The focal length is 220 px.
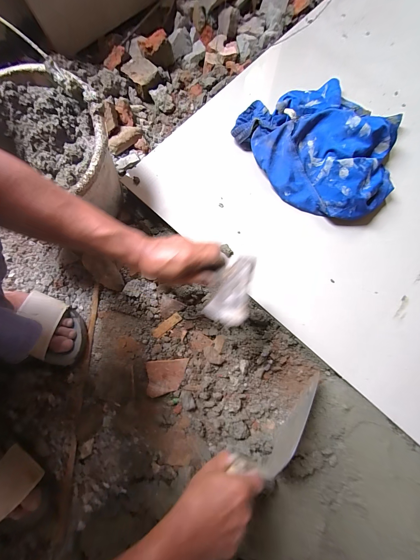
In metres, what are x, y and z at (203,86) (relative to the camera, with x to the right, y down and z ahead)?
(-0.018, -0.528, 0.604)

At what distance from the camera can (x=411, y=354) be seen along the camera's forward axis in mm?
408

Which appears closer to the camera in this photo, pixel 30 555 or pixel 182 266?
pixel 182 266

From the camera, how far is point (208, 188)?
0.493 metres

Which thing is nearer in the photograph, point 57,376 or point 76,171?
point 76,171

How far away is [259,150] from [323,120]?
0.433 ft

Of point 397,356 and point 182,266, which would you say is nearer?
point 182,266

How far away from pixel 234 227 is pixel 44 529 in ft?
2.160

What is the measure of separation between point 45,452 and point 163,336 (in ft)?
0.994

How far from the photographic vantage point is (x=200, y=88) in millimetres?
603

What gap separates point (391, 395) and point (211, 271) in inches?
15.47

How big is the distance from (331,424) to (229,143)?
0.601 m

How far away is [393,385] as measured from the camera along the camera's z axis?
15.56 inches

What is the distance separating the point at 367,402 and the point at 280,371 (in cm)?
15.0

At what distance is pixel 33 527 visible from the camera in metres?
0.391

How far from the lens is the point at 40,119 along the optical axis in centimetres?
37.5

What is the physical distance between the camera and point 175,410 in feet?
1.413

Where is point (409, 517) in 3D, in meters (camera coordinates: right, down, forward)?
(0.321, 0.382, 0.356)

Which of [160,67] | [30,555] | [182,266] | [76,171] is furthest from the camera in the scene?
[160,67]

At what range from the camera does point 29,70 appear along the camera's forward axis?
1.280ft

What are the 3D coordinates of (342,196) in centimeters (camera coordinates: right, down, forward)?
(25.3, -16.0, 42.2)

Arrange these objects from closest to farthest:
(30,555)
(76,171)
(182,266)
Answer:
(182,266) < (76,171) < (30,555)

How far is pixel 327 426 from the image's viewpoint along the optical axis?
0.390 meters
